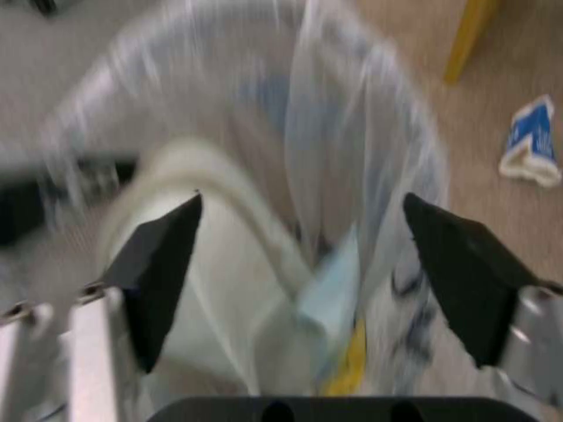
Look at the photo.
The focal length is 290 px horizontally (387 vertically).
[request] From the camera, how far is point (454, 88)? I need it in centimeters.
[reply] Estimated at 61.4 cm.
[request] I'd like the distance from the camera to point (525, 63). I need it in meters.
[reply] Roughly 0.616 m.
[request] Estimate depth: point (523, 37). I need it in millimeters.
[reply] The depth is 654 mm.
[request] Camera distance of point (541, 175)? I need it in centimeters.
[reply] Around 47.9 cm.
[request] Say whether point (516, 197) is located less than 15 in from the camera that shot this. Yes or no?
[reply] no
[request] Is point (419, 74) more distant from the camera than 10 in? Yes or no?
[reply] yes
